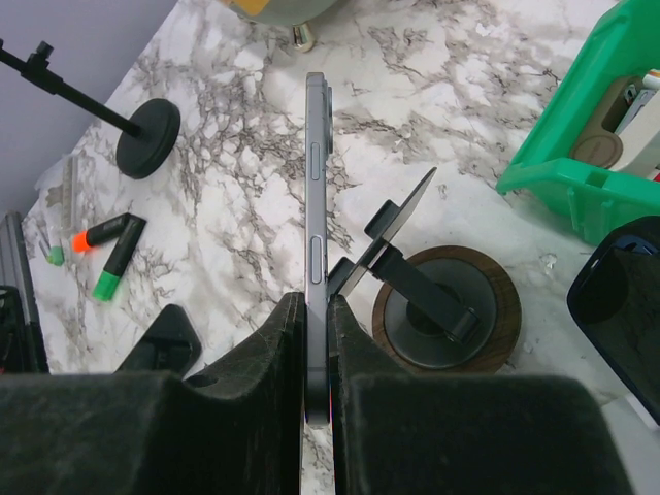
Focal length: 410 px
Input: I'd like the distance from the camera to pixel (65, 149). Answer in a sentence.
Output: I'd say 27.8 inches.
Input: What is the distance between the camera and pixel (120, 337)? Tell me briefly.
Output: About 17.4 inches.
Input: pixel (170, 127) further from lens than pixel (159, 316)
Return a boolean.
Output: True
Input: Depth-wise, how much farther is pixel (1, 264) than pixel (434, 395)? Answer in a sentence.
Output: It's 25.3 inches deeper.
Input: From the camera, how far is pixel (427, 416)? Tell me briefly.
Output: Roughly 1.2 inches.
